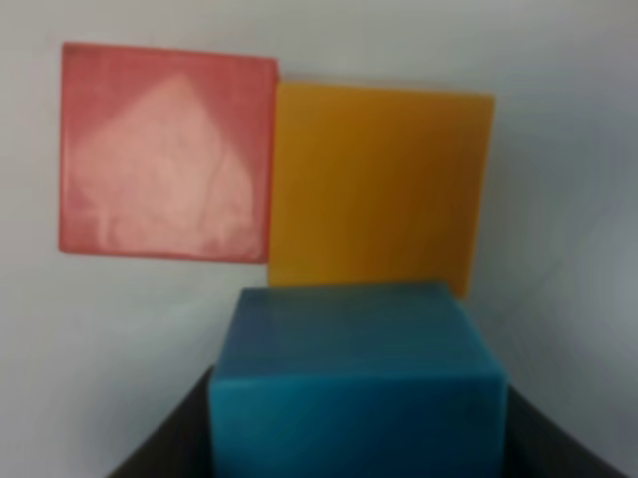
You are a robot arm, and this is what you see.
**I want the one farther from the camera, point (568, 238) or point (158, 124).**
Point (568, 238)

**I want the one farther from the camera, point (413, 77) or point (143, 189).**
Point (413, 77)

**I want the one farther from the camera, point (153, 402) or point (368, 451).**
Point (153, 402)

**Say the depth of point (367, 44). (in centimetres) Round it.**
15 centimetres

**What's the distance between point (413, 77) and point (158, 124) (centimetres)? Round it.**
7 centimetres

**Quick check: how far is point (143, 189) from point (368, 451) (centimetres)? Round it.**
6 centimetres

